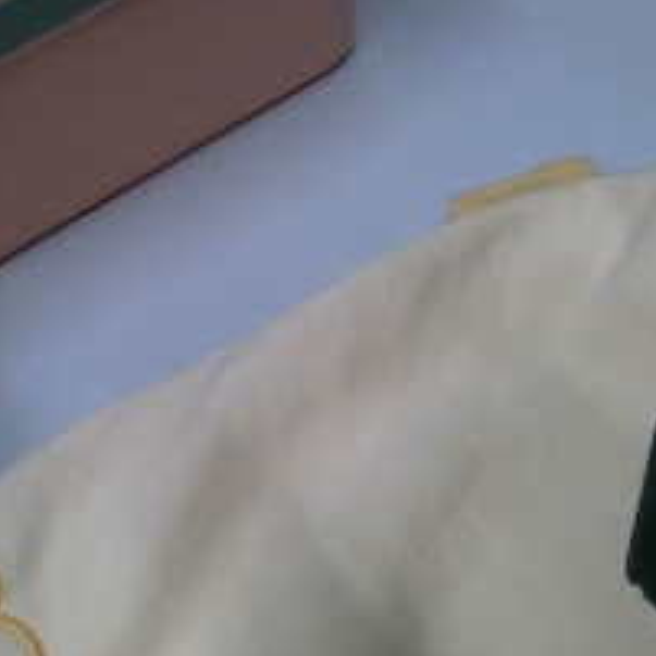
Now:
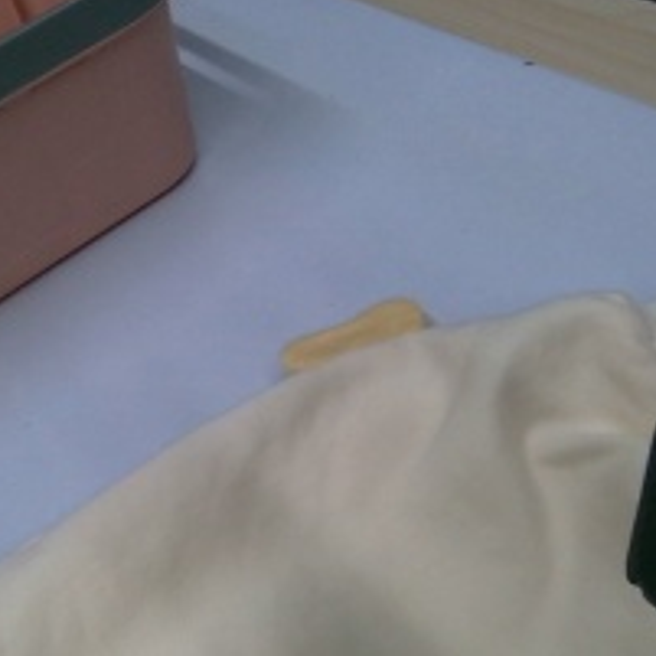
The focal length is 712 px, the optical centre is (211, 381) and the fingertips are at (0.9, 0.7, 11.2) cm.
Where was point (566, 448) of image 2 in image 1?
out of view
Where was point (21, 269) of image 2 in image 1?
[187, 135]
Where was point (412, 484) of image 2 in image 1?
[586, 314]
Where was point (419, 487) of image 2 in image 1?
[593, 317]
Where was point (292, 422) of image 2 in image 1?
[465, 256]
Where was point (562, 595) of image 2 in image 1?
out of view
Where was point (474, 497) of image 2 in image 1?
[652, 325]
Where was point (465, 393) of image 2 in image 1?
[648, 228]
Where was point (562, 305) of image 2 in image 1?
out of view
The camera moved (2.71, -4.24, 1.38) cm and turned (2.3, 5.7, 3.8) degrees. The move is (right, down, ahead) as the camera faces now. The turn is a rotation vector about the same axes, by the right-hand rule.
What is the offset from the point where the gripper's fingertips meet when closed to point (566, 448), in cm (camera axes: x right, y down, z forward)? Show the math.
Match in image 1: out of view, so can't triangulate
Depth by eye ≈ 17.2 cm
Right of the camera = (x − centre x) × depth / focal length = (566 − 211) × 17.2 / 712 = 8.6 cm
Down from the camera = (y − centre y) × depth / focal length = (448 − 381) × 17.2 / 712 = 1.6 cm
From the fingertips = (right, down, depth) − fingertips = (8.6, 1.6, 17.2) − (0.9, 0.7, 11.2) = (7.7, 0.9, 6.0) cm
Is that point where the fingertips would close? no
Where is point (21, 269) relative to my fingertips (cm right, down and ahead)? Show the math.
Match in image 1: (187, 135)
Lens distortion: small
Corrected for the turn = (187, 135) rotated by (-2.3, -5.7, -3.8) degrees = (101, 169)
Parallax in y = 169 − 269 = -100 px
Pixels from centre = 169 − 381 = -212 px
Depth = (focal length × move down − pixels from centre × move ahead) / parallax = (712 × (-4.24) − (-212) × 1.38) / (-100) = (-3018.88 − (-292.56)) / (-100) = -2726.32 / (-100) = 27.3 cm
Right of the camera = (x − centre x) × depth / focal length = (21 − 211) × 27.3 / 712 = -7.3 cm
Down from the camera = (y − centre y) × depth / focal length = (269 − 381) × 27.3 / 712 = -4.3 cm
From the fingertips = (right, down, depth) − fingertips = (-7.3, -4.3, 27.3) − (0.9, 0.7, 11.2) = (-8.2, -5.0, 16.1) cm
Is that point where the fingertips would close? no
